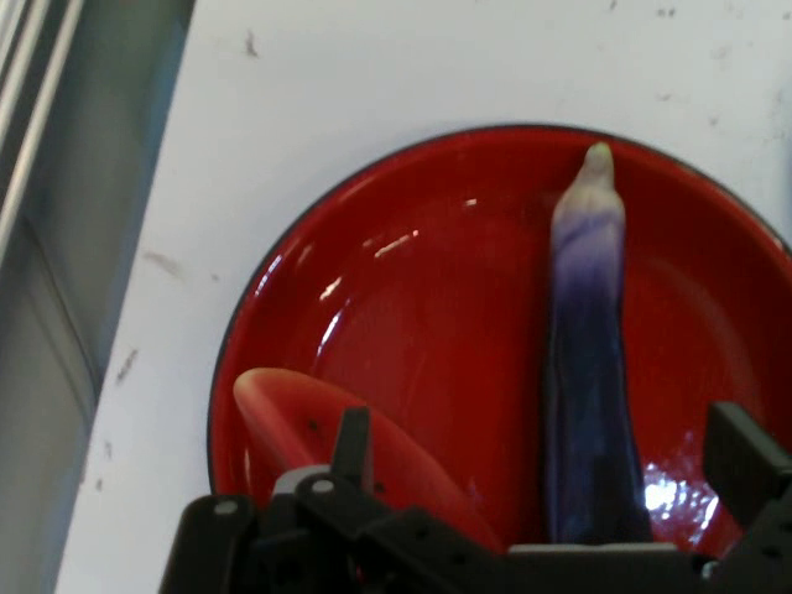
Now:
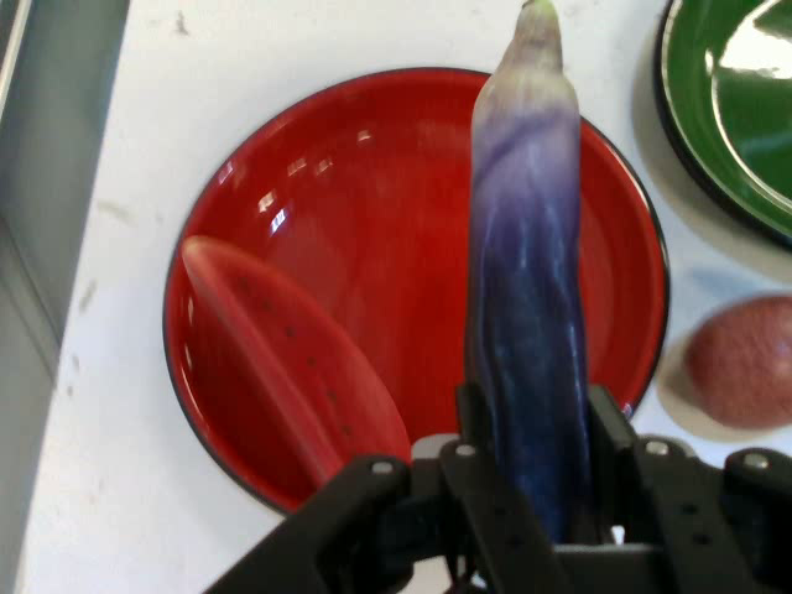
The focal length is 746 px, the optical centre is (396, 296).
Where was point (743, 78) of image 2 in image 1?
out of view
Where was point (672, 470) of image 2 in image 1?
on the gripper
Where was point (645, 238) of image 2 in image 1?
out of view
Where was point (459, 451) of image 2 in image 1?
on the gripper
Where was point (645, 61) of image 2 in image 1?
out of view
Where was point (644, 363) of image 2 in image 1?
out of view
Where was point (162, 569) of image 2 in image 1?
out of view
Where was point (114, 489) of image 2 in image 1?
out of view
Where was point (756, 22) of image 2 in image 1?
out of view
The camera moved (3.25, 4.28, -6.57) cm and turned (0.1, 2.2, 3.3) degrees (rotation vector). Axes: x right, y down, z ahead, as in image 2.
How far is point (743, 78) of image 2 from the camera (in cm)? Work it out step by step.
Same point in image 1: out of view, so can't triangulate
Depth ≈ 40.0 cm
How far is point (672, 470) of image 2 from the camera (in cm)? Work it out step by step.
Same point in image 1: it moves with the camera, so can't triangulate
Depth ≈ 12.2 cm
